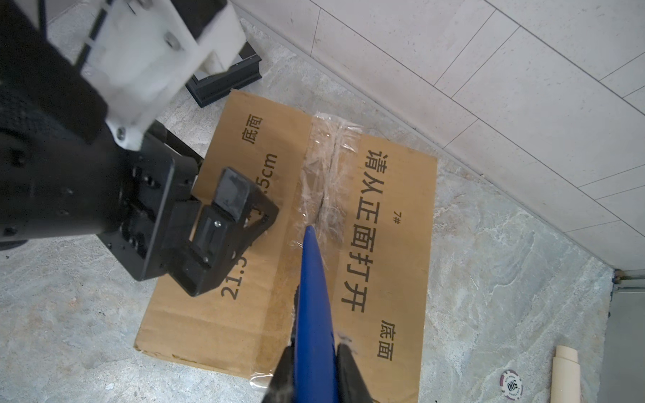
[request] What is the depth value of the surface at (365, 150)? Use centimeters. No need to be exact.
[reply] 23 cm
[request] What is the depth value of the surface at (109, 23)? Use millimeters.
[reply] 104 mm
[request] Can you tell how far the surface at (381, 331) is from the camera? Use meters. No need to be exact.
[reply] 0.19 m
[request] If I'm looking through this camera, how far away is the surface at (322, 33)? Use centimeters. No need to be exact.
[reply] 48 cm
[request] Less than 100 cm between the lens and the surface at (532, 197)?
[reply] yes
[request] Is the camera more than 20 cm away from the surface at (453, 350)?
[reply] yes
